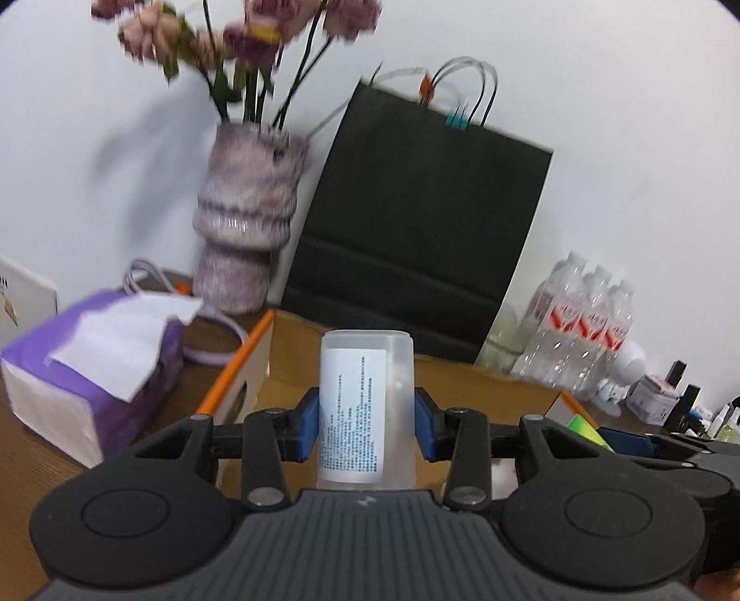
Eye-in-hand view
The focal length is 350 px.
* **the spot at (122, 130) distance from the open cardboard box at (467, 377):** 69.1 centimeters
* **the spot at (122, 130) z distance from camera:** 45.0 centimeters
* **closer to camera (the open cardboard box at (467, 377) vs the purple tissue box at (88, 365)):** the purple tissue box
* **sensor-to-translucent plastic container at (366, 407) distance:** 12.7 centimeters
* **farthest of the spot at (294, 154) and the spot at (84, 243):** the spot at (84, 243)
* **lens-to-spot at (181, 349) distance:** 25.7 centimeters
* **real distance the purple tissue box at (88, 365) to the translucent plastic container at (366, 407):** 16.4 centimeters
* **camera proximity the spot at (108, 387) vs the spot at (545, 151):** the spot at (108, 387)
